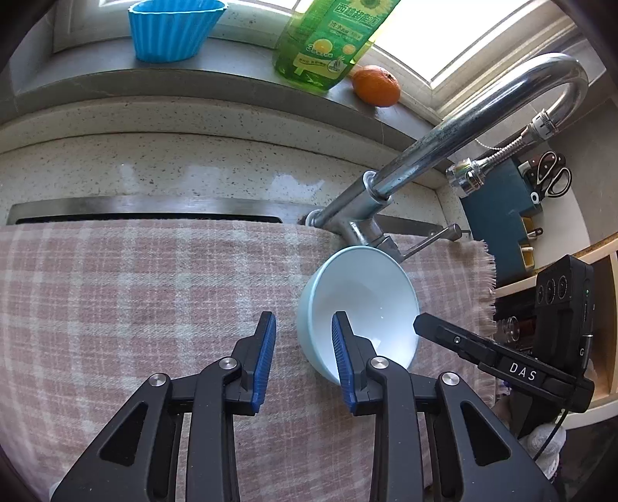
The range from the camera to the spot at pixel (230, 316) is 7 in.
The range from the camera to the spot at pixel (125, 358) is 5 in.
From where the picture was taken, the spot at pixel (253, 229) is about 8 in away.
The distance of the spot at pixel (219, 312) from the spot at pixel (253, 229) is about 3 in.
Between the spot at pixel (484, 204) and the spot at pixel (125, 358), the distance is 24 in.
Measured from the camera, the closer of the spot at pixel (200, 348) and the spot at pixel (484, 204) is the spot at pixel (200, 348).
